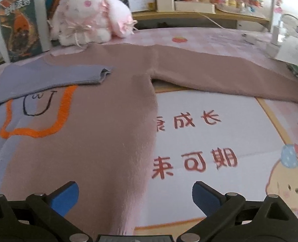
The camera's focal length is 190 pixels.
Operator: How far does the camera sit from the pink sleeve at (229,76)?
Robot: 29.5 centimeters
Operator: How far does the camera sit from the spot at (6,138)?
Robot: 22.6 centimeters
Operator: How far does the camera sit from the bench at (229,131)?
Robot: 22.0 centimeters
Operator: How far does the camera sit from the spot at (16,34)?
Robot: 43.4 centimeters
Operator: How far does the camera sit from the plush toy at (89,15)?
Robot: 40.3 centimeters
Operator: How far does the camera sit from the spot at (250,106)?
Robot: 25.0 centimeters
